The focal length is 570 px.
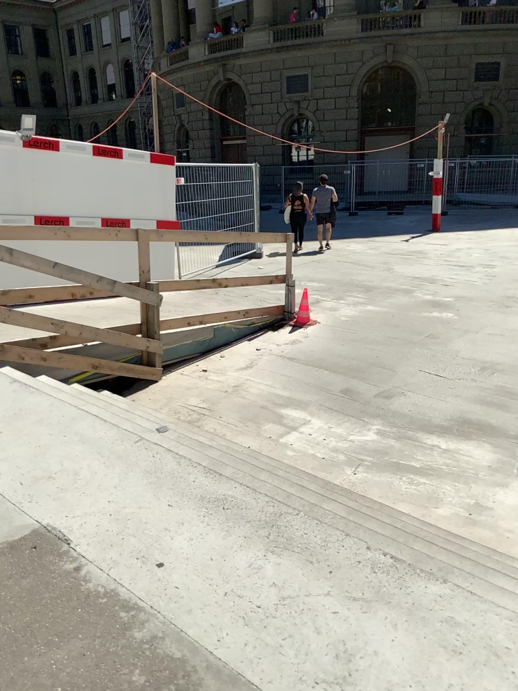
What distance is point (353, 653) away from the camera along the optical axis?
1632mm

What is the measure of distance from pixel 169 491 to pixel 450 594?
1.17m

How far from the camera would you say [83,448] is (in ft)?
9.33

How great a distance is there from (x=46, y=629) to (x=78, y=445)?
119cm

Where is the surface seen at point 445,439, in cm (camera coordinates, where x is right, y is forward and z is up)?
(147, 455, -76)

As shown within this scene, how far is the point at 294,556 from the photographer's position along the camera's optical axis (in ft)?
6.63

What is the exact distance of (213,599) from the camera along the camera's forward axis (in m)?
1.85

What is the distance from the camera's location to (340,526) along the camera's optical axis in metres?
2.57

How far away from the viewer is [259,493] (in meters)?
2.42

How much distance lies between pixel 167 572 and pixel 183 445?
3.27 ft

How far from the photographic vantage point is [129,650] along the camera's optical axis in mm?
1667

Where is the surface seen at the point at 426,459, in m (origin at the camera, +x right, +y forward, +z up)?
(1.25, 4.30, -0.86)

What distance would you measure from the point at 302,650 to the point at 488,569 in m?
0.91

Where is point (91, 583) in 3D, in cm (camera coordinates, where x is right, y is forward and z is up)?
(-57, 195, -81)

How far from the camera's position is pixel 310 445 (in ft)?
15.5

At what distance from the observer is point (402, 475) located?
411 centimetres

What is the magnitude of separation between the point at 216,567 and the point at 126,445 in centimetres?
104
